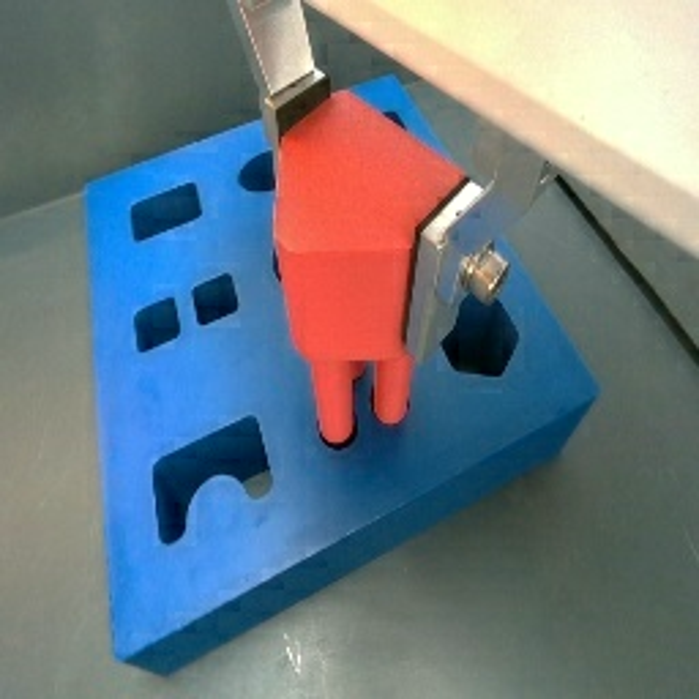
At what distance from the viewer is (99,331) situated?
0.753ft

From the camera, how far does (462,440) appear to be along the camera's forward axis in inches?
7.66

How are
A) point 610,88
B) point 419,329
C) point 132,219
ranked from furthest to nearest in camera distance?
point 132,219 → point 419,329 → point 610,88

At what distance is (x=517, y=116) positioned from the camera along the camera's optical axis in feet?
0.22

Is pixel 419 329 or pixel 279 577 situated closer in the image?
pixel 419 329

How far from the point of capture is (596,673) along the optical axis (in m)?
0.20

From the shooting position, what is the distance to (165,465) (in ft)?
0.66

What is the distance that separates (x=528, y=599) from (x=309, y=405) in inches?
5.15

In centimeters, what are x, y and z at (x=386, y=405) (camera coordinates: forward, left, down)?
(18.1, -1.9, 1.8)

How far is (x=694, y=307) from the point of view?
0.26m

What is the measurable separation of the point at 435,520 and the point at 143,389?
158mm

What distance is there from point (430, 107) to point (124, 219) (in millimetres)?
269

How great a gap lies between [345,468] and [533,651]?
11.3 cm

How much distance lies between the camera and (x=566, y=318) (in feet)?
0.93

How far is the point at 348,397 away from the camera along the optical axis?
0.17m

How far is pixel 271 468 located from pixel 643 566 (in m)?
0.19

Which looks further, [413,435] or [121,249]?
[121,249]

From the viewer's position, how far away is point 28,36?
30.0 centimetres

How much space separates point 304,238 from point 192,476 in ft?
0.46

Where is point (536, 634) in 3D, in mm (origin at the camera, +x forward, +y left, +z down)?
(204, -94, 104)

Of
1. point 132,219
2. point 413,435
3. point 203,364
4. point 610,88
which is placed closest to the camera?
point 610,88

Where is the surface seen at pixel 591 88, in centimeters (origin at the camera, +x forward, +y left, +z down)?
(6.0, -3.6, -2.8)
